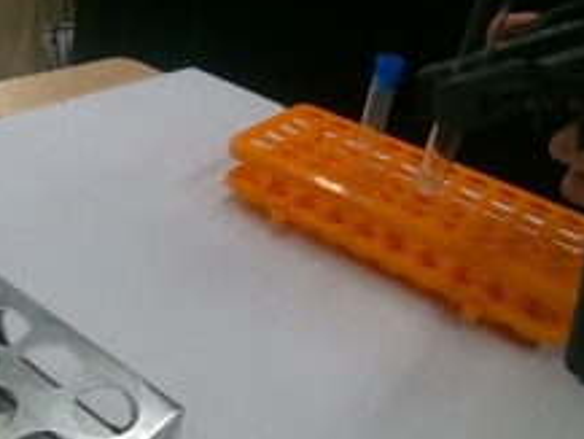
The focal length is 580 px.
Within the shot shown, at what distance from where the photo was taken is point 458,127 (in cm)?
26.6

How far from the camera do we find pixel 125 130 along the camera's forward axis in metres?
0.48

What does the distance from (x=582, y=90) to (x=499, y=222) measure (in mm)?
147

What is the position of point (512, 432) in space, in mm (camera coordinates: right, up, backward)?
(109, -106, -302)

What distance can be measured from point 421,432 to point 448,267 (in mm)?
121

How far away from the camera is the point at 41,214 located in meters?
0.35

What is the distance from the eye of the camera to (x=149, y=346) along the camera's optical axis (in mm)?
283

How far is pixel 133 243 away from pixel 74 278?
0.05 m

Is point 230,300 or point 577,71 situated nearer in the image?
point 577,71

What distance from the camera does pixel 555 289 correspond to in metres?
0.34

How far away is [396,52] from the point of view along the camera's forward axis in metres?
1.13

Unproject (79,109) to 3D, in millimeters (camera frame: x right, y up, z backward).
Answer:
(-187, 98, -497)

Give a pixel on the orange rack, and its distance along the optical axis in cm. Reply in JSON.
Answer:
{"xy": [415, 227], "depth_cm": 36.5}

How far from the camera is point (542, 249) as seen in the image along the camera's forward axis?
0.38 m

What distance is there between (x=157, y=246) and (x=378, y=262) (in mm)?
147

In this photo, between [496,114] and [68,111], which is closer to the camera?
[496,114]

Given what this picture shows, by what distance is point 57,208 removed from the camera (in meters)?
0.36

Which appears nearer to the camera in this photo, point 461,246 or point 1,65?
point 461,246
